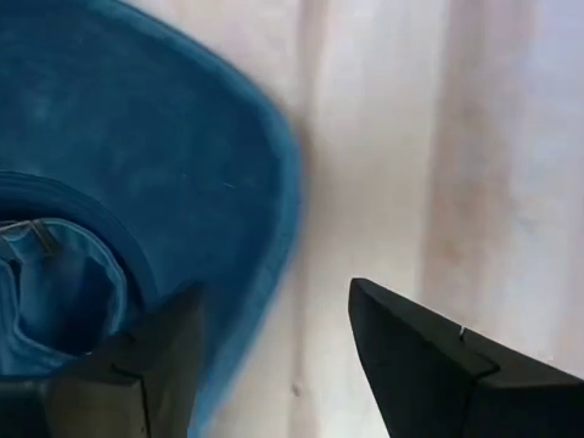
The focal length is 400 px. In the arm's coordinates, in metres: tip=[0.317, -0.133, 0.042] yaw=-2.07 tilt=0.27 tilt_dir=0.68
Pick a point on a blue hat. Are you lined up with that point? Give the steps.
Blue hat: pixel (59, 134)
Going straight down, the gripper lands at: (292, 249)
Error right in the picture ~ -0.084 m
Error up in the picture ~ 0.042 m
Picture right, in the arm's axes = (cos(yaw), sin(yaw)) = (cos(-2.07), sin(-2.07)) = (-0.479, -0.878)
Picture up, in the arm's axes = (-sin(yaw), cos(yaw)) = (0.878, -0.479)
Move = error right * picture right + error up * picture up = -0.084 * (-0.479, -0.878) + 0.042 * (0.878, -0.479) = (0.077, 0.054) m
Goal = tip + move = (0.317, -0.133) + (0.077, 0.054) = (0.394, -0.079) m
Length of the move = sqrt(0.077**2 + 0.054**2) = 0.094 m
Lined up (within 0.02 m)? 0.094 >= 0.02, so no
